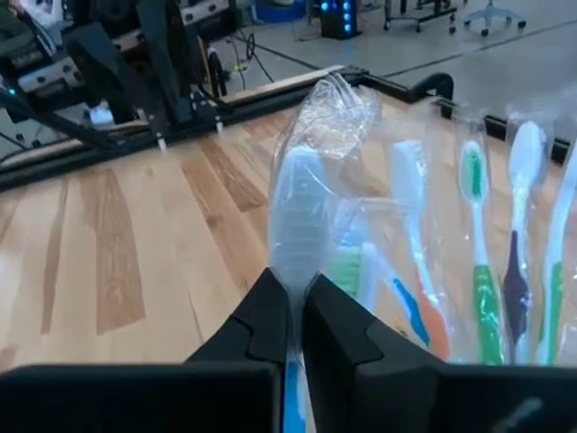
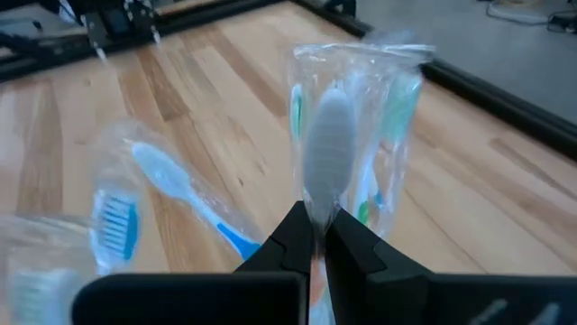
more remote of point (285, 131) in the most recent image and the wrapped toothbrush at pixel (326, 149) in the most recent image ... Point (285, 131) in the most recent image
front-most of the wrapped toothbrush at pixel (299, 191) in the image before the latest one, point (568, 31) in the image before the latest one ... The wrapped toothbrush at pixel (299, 191) in the image before the latest one
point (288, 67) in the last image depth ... 0.48 metres
